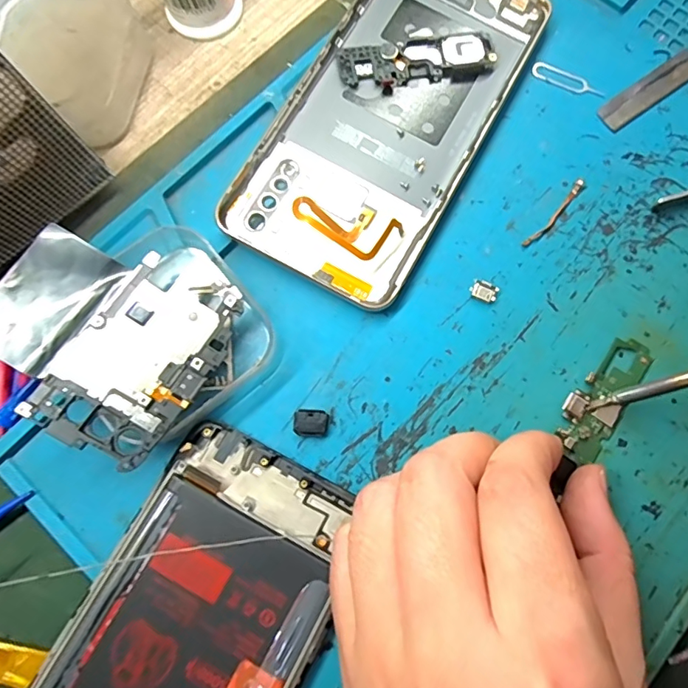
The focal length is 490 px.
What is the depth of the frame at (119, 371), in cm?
16.6
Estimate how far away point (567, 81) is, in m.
0.21
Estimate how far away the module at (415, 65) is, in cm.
21.0
